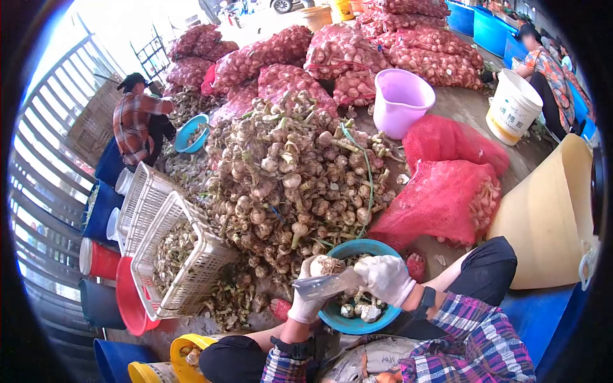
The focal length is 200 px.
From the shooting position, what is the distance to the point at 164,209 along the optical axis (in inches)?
28.39

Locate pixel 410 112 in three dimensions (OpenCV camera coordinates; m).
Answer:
(0.407, -0.316, 0.656)

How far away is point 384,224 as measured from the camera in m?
0.634

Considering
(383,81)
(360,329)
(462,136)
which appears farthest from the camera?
(383,81)

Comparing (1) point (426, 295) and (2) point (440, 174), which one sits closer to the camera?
(1) point (426, 295)

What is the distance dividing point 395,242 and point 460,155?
428mm

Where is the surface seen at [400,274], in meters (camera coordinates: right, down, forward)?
(0.170, 0.153, 0.310)

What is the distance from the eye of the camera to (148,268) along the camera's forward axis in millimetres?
702

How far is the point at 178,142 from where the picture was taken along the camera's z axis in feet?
4.209

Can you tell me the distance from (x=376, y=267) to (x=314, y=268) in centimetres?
11.6

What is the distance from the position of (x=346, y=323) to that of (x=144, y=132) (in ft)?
5.121

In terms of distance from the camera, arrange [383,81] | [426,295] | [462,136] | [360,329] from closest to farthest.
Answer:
[426,295] < [360,329] < [462,136] < [383,81]

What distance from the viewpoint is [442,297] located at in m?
0.253

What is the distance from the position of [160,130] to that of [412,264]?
174.1 centimetres

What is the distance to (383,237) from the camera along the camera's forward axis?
643 mm

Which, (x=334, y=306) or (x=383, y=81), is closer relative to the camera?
(x=334, y=306)

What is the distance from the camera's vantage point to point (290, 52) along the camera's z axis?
1055 millimetres

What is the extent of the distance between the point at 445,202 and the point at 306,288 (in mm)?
507

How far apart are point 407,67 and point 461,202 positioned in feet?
2.912

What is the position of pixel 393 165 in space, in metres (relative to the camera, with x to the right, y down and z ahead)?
(0.381, -0.117, 0.812)

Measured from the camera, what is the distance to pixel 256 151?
0.600 metres

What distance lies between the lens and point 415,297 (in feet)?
0.894

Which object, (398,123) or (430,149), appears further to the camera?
(398,123)
